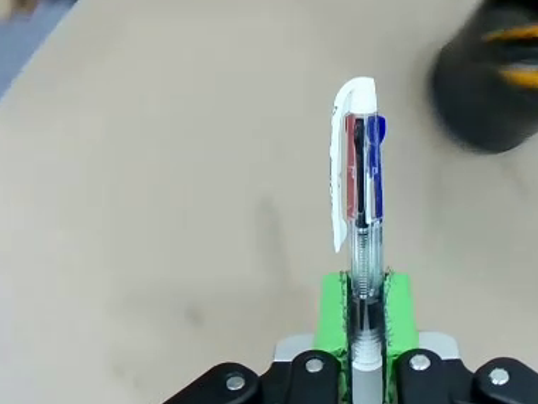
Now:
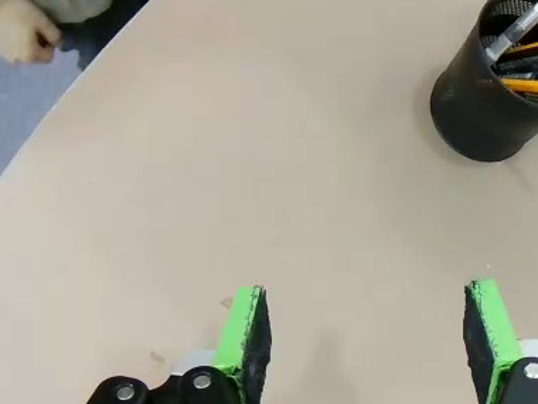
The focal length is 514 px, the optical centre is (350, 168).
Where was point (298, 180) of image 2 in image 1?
[277, 163]
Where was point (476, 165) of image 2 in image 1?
[473, 153]
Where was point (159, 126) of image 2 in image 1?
[128, 100]
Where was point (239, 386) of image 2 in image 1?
on the gripper
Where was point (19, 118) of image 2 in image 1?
[20, 61]
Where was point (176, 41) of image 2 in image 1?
[149, 4]
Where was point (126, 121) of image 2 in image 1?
[93, 93]
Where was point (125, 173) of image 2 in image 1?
[91, 152]
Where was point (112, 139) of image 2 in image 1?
[78, 114]
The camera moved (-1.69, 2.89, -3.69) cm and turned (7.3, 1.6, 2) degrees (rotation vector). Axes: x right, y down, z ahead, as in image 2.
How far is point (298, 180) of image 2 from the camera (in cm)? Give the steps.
Same point in image 1: (277, 163)
Lens distortion: small
Corrected for the turn = (277, 163) rotated by (-7.3, -1.6, -2) degrees = (263, 232)
Parallax in y = 232 - 180 = 52 px
Pixels from centre = 232 - 168 = 64 px
Depth = (focal length * move down - pixels from centre * move ahead) / parallax = (514 * 2.89 - 64 * (-3.69)) / 52 = (1485.46 - (-236.16)) / 52 = 1721.62 / 52 = 33.1 cm
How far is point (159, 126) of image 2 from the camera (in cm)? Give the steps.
Same point in image 1: (128, 100)
Lens distortion: too large to triangulate
Estimated depth ~ 33.2 cm
